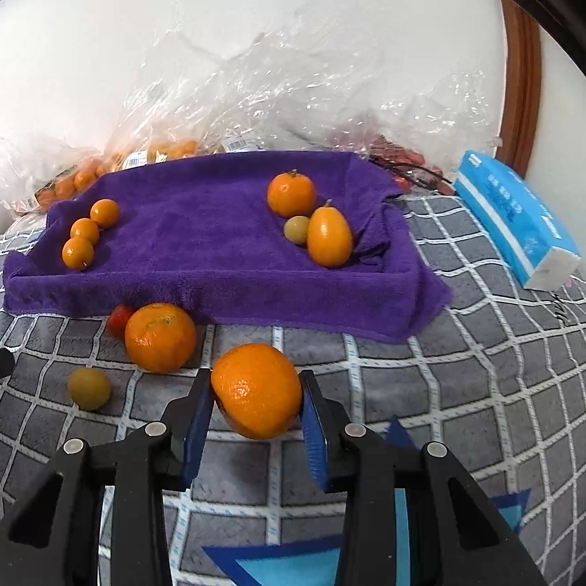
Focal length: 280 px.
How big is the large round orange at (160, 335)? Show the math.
Actual span ≈ 3.9 cm
Endpoints: (160, 303), (160, 373)
Span in the image = 373 − 303 = 70 px
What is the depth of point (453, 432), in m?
0.106
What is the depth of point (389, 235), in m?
0.173
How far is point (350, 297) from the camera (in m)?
0.146
